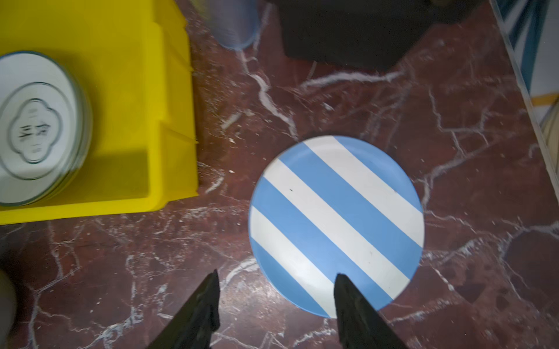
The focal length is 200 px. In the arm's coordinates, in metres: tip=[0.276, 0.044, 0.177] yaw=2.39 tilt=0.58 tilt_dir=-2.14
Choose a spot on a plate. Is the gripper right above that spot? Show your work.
Plate: at (336, 213)
Spot straight below the gripper: (287, 226)
Offset right in the image ≈ 0.063 m
Offset up in the image ≈ 0.015 m
Image right, in the arm's axes = (cos(yaw), sin(yaw)) = (cos(2.39), sin(2.39)) = (-0.731, 0.683)
Image up, in the arm's axes = (-sin(yaw), cos(yaw)) = (-0.683, -0.731)
Move = offset right × image right + offset up × image up = 0.063 × (-0.731, 0.683) + 0.015 × (-0.683, -0.731) = (-0.056, 0.032) m
New position = tip + move = (0.276, 0.044) + (-0.056, 0.032) = (0.220, 0.076) m
Length of the move = √((-0.056)² + 0.032²) = 0.064 m
Lined up (within 0.02 m)? 0.064 ≥ 0.02, so no
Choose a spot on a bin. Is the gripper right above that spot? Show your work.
Bin: at (121, 44)
Spot straight below the gripper: (287, 226)
Offset right in the image ≈ -0.244 m
Offset up in the image ≈ 0.248 m
Image right, in the arm's axes = (cos(yaw), sin(yaw)) = (cos(2.39), sin(2.39)) = (-0.731, 0.683)
Image up, in the arm's axes = (-sin(yaw), cos(yaw)) = (-0.683, -0.731)
Move = offset right × image right + offset up × image up = -0.244 × (-0.731, 0.683) + 0.248 × (-0.683, -0.731) = (0.009, -0.348) m
New position = tip + move = (0.276, 0.044) + (0.009, -0.348) = (0.285, -0.304) m
Length of the move = √(0.009² + (-0.348)²) = 0.348 m
Lined up (within 0.02 m)? 0.348 ≥ 0.02, so no
